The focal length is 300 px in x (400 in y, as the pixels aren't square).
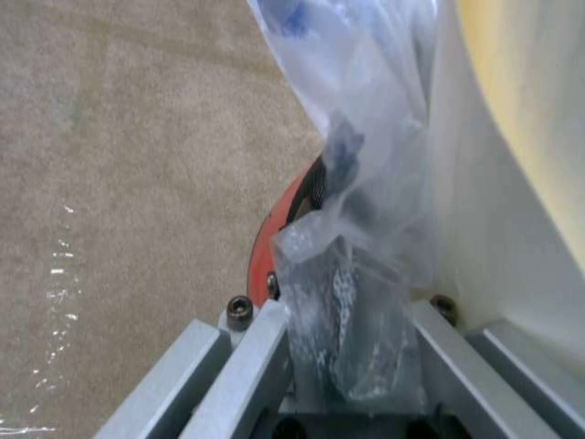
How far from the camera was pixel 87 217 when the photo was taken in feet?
1.57

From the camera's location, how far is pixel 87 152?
52.7 cm

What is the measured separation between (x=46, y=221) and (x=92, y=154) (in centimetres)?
11.6

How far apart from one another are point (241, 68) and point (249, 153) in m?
0.23

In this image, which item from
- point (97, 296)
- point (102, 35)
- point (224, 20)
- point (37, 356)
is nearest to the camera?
point (37, 356)

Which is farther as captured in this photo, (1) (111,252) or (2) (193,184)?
(2) (193,184)

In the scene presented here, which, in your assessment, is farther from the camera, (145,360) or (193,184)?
(193,184)

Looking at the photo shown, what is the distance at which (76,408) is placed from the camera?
37.7 cm

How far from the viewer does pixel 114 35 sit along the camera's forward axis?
2.187 feet

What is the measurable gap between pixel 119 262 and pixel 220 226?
16.9 centimetres

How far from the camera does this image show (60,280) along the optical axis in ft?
1.41

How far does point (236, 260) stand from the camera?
53.3cm

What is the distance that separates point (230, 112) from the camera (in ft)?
2.25

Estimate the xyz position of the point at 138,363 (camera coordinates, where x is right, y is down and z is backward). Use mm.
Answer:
(-217, 154, -419)

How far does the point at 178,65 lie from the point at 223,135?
18.5cm

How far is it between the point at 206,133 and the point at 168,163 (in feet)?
0.33

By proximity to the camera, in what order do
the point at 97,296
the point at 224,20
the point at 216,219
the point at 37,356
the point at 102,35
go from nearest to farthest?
1. the point at 37,356
2. the point at 97,296
3. the point at 216,219
4. the point at 102,35
5. the point at 224,20

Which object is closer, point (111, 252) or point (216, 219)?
point (111, 252)

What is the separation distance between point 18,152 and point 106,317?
0.27 meters

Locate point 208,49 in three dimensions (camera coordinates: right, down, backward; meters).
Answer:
(-0.213, -0.326, -0.763)

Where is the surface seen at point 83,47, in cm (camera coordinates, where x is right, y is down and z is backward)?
(-43.9, -27.1, -62.1)

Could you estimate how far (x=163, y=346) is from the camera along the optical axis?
43.6 centimetres

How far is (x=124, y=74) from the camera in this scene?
24.78 inches
